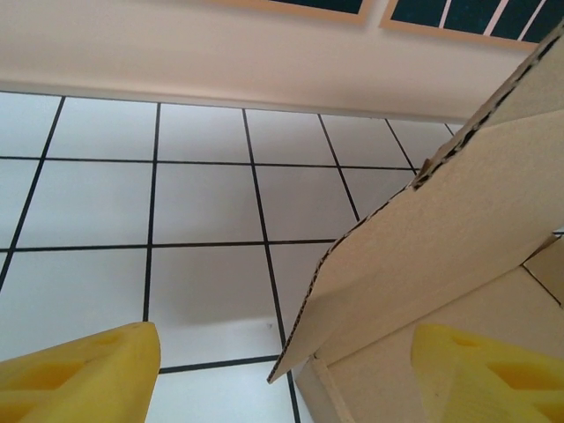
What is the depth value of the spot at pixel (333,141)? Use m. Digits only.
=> 0.428
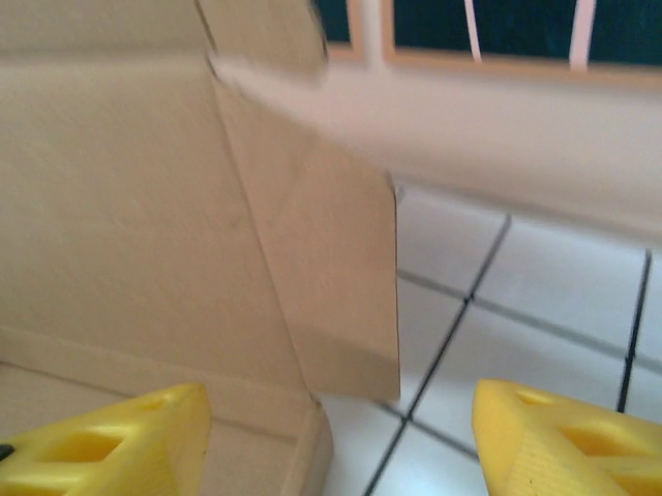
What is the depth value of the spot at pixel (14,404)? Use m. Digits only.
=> 0.282
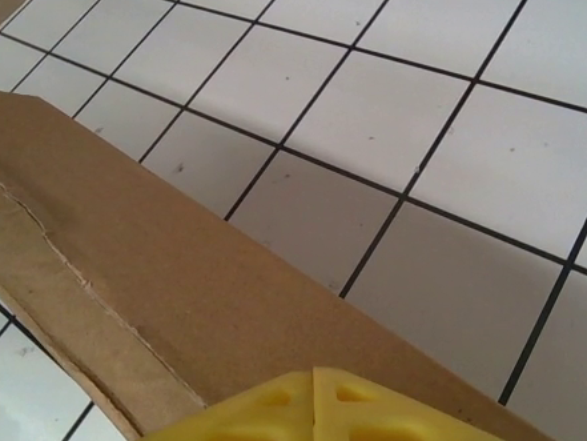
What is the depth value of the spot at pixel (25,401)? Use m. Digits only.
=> 0.336
